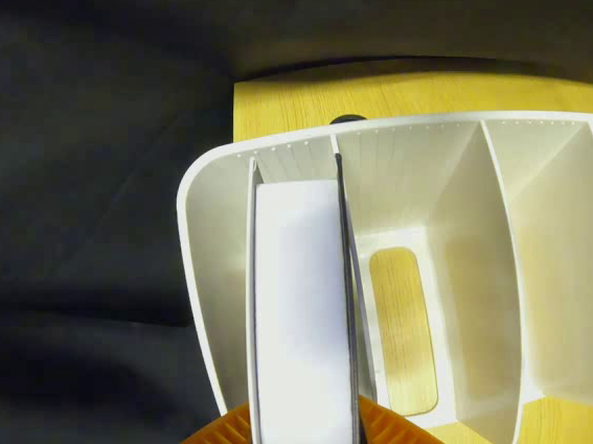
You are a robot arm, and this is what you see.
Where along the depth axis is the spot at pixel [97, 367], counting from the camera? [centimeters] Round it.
37 centimeters.
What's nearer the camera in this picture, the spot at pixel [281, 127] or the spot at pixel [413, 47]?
The spot at pixel [413, 47].
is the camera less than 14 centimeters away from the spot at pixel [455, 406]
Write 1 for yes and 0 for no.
0
